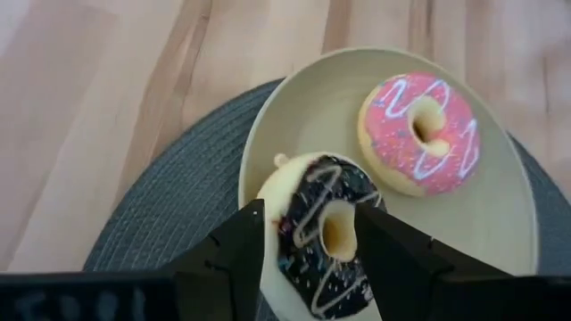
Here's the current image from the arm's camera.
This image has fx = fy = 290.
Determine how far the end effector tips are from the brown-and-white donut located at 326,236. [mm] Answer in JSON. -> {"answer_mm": 32}
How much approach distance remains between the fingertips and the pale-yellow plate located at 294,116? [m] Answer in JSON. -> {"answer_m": 0.076}
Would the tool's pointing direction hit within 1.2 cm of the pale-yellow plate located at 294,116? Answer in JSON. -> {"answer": false}
